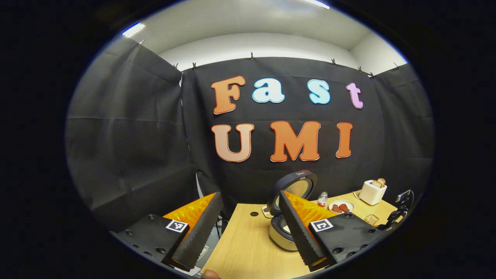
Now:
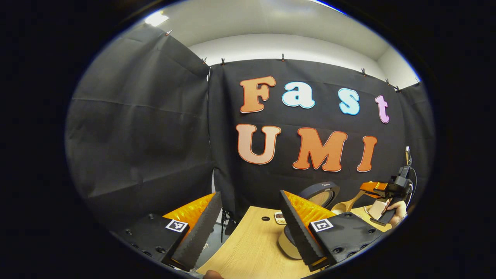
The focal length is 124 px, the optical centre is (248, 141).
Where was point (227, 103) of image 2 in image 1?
[201, 106]
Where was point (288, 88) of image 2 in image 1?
[258, 85]
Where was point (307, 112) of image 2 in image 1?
[277, 106]
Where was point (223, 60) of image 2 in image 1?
[194, 64]
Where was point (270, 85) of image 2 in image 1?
[240, 84]
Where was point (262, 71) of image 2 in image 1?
[232, 71]
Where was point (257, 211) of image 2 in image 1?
[245, 208]
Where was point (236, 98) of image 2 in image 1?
[209, 100]
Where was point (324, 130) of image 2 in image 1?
[296, 121]
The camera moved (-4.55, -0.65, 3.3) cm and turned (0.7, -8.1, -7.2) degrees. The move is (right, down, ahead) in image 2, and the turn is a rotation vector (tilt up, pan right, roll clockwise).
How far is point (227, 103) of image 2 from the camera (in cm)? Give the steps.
Match in image 1: (201, 106)
Lens distortion: too large to triangulate
Depth by eye ≈ 96.5 cm
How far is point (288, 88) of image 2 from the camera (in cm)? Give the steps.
Match in image 1: (258, 85)
Lens distortion: too large to triangulate
Depth by eye ≈ 79.5 cm
